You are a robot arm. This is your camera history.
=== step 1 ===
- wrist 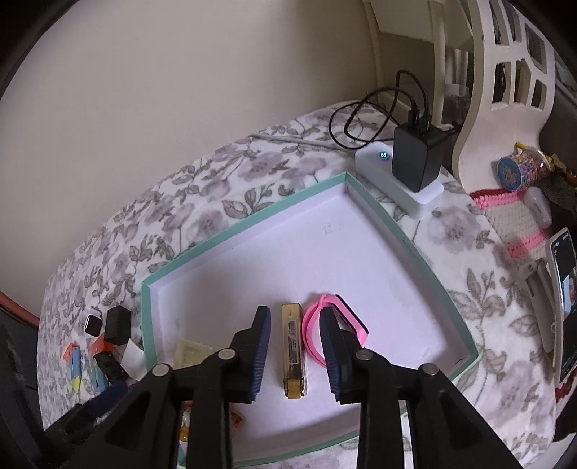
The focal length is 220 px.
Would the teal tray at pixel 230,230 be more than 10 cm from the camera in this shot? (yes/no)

Yes

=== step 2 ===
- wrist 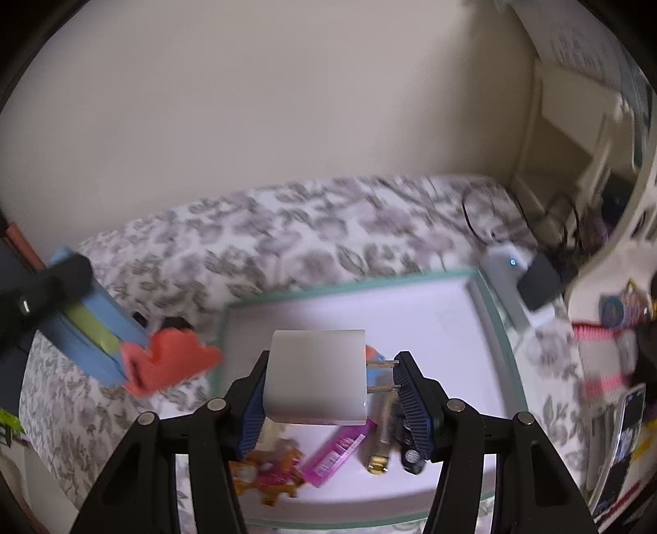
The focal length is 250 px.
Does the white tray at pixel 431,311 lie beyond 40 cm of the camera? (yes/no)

No

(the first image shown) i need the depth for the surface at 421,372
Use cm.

That's 6.3 cm.

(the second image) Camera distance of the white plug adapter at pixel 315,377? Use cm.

The white plug adapter at pixel 315,377 sits about 9.4 cm away.

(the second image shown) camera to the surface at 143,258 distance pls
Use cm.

I'd say 40.0 cm.

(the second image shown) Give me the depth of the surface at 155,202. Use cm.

It's about 47.8 cm away.

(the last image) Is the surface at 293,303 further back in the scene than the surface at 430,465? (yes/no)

Yes

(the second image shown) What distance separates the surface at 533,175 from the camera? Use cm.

Depth: 38.1 cm.

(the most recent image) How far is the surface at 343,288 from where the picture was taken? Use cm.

Approximately 26.5 cm.

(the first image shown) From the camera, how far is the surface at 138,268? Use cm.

Its depth is about 29.8 cm.

